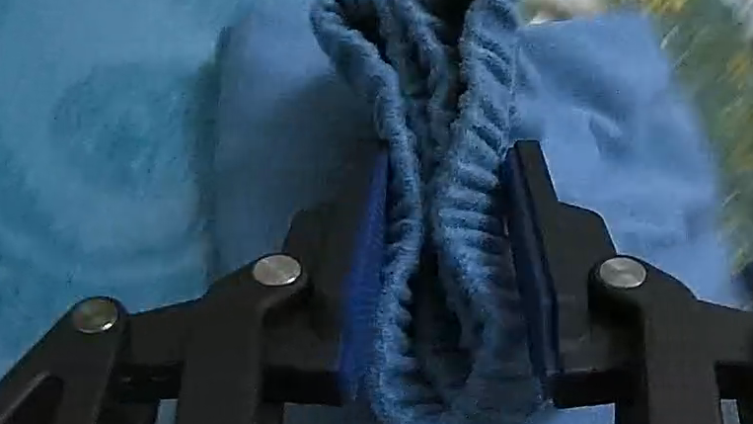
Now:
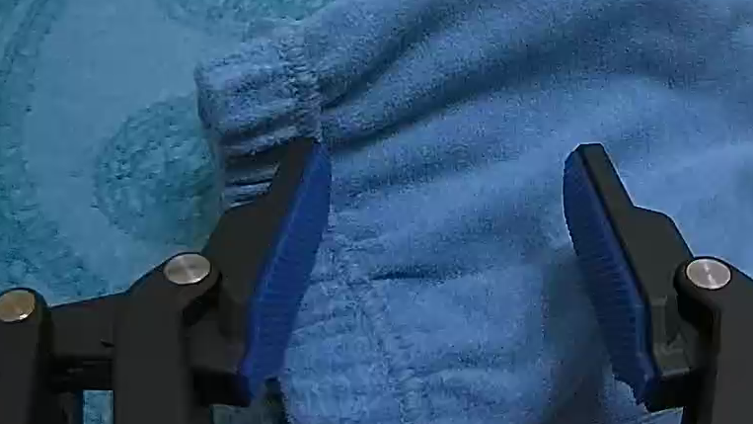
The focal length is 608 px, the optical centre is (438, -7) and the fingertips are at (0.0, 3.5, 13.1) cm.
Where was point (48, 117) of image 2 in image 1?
[17, 45]
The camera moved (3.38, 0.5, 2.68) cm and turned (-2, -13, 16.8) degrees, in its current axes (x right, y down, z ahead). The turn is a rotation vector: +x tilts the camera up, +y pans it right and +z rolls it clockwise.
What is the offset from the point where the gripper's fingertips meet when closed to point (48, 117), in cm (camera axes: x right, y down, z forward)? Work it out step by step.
Match in image 1: (17, 45)
Lens distortion: large, but it has little effect on this depth
Corrected for the turn = (17, 45) rotated by (2, 13, -16.8) degrees = (221, 106)
Shift in x = 221 - 48 = 173 px
Pixels from centre = 221 - 438 = -217 px
Depth = (focal length × move right - pixels from centre × move ahead) / shift = (608 × 3.38 - (-217) × 2.68) / 173 = (2055.04 - (-581.56)) / 173 = 2636.6 / 173 = 15.2 cm
Right of the camera ≈ -11.6 cm
Down from the camera ≈ 3.7 cm
Offset = (right, down, depth) - fingertips = (-11.6, 3.7, 15.2) - (0.0, 3.5, 13.1) = (-11.6, 0.2, 2.1) cm
Would closing now pinch that exact spot? no
